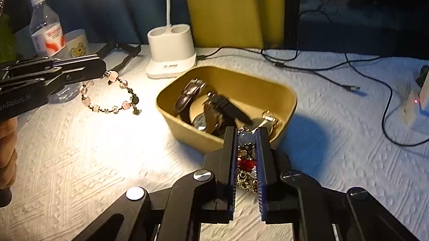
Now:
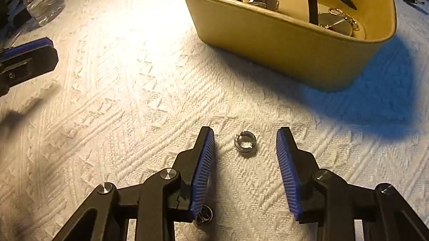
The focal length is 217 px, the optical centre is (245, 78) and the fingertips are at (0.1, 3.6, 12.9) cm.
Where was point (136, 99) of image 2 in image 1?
[132, 171]
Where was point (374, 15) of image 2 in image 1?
[288, 118]
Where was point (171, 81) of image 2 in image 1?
[153, 161]
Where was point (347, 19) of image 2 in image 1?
[270, 120]
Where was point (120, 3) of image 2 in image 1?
[123, 97]
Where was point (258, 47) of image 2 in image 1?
[201, 147]
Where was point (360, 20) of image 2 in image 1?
[284, 119]
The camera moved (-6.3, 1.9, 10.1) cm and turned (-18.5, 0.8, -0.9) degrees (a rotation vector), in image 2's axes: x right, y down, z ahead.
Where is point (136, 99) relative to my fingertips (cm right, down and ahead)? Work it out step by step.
Match in image 1: (132, 171)
Lens distortion: too large to triangulate
Depth by eye ≈ 14.5 cm
Right of the camera ≈ -8.0 cm
Down from the camera ≈ 1.5 cm
From the fingertips = (right, down, depth) - fingertips = (-8.0, 1.5, 14.5) - (0.1, 3.6, 12.9) = (-8.1, -2.1, 1.6) cm
Between the fingers? no
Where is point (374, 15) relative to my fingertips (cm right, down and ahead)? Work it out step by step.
Match in image 1: (288, 118)
Lens distortion: too large to triangulate
Depth by eye ≈ 15.8 cm
Right of the camera ≈ 11.1 cm
Down from the camera ≈ -5.5 cm
From the fingertips = (right, down, depth) - fingertips = (11.1, -5.5, 15.8) - (0.1, 3.6, 12.9) = (11.0, -9.1, 2.9) cm
Between the fingers? no
